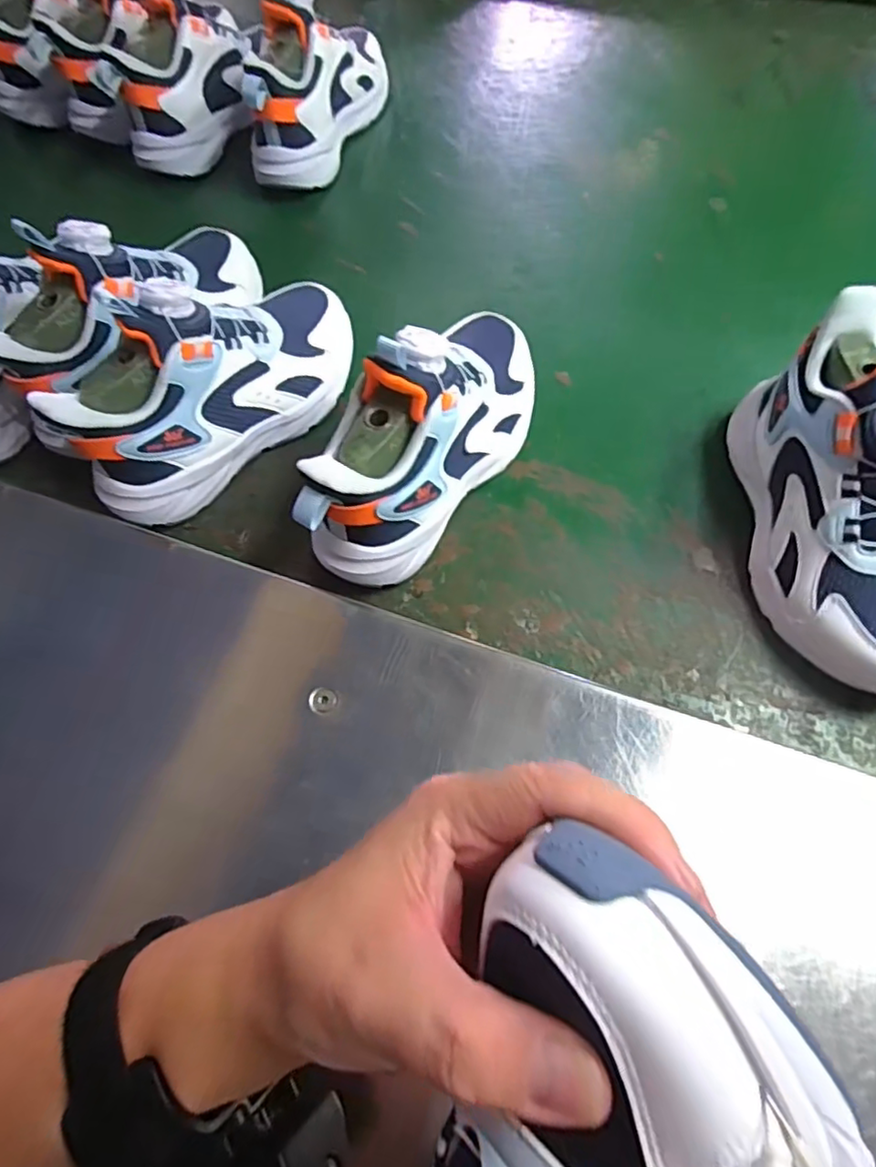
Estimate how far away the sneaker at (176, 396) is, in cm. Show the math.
Edge pixels: (93, 490), (344, 305)
Physical size across the view ~ 19.5 cm
Size in pixels = sqrt((344 - 93)**2 + (490 - 305)**2) = 312 px
Focal length ~ 620 px
Depth = focal length * physical size / size in pixels = 620 * 19.5 / 312 = 38.8 cm
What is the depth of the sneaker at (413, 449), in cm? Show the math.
Edge pixels: (499, 315), (333, 575)
Physical size across the view ~ 18.4 cm
Size in pixels = sqrt((499 - 333)**2 + (575 - 315)**2) = 308 px
Depth = focal length * physical size / size in pixels = 620 * 18.4 / 308 = 37.0 cm
